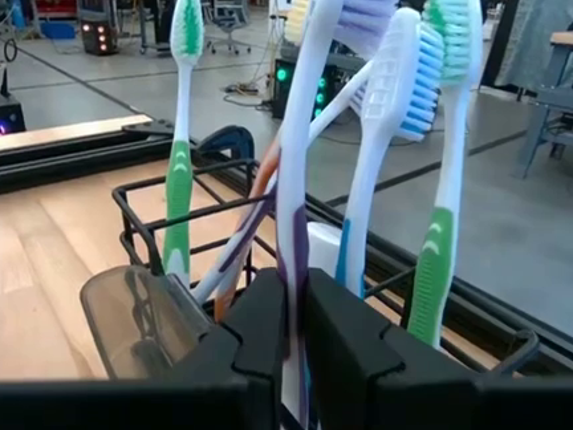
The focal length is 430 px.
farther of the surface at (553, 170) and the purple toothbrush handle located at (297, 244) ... the surface at (553, 170)
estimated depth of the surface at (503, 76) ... 4.79 m
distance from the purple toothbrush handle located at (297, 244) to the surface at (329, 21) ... 0.05 m
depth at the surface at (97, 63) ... 5.02 m
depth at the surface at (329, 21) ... 0.09 m
